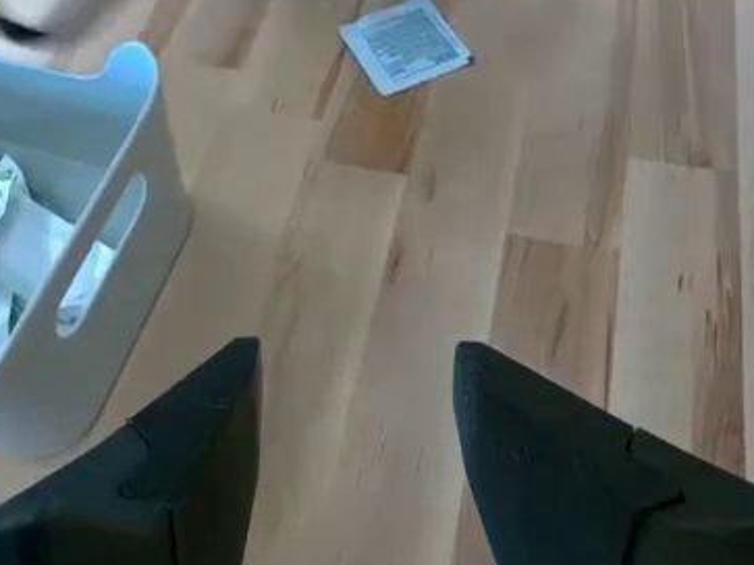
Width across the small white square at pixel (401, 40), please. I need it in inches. My estimate is 1.9 in.
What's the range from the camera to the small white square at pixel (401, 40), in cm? That's 32.8 cm.
